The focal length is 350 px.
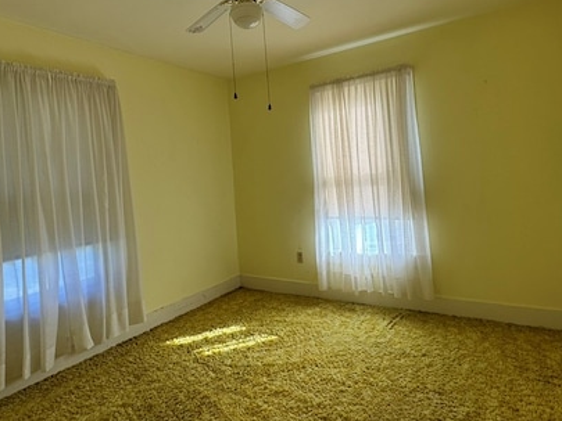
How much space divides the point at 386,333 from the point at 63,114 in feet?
9.42

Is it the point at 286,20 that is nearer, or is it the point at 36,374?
the point at 286,20

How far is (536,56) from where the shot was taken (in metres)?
2.32

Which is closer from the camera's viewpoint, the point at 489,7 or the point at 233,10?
the point at 233,10

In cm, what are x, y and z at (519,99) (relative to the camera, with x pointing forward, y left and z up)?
(242, -178, 84)

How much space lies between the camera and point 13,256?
227 cm

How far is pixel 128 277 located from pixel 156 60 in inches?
77.1

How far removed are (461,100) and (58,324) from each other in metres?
3.38

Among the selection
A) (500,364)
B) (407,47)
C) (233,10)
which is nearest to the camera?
(233,10)

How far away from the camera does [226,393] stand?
85.7 inches

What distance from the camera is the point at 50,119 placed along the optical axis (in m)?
2.43

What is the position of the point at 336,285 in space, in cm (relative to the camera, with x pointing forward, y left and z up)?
(339, -55, -71)

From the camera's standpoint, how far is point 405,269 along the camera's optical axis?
2971 mm

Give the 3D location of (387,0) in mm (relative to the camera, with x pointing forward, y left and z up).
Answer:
(2192, -728, 1431)

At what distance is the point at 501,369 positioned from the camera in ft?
6.96

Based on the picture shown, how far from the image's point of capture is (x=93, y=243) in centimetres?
267

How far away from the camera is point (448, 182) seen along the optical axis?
279 centimetres

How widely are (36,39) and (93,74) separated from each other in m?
0.41

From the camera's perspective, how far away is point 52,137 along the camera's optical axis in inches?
96.2

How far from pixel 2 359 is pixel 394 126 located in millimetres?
3118

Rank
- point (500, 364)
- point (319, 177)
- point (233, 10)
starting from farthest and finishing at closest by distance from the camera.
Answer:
point (319, 177) → point (500, 364) → point (233, 10)

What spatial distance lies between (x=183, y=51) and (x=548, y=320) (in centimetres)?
362
